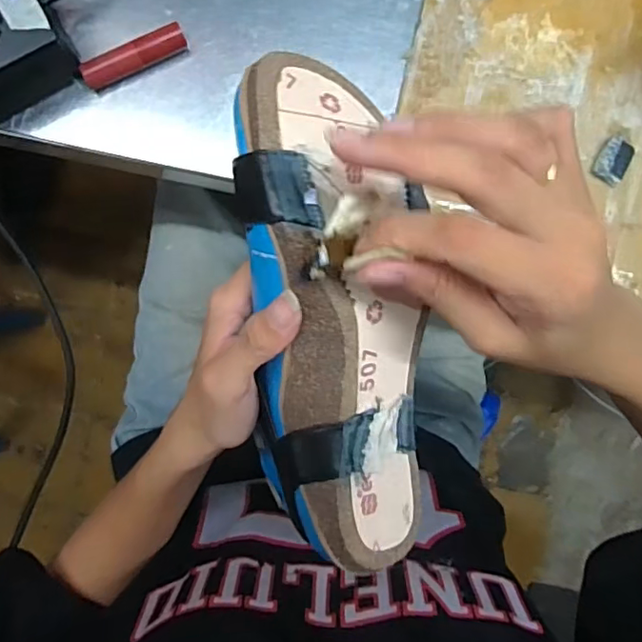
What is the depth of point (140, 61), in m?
0.343
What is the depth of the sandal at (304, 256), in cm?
26.7
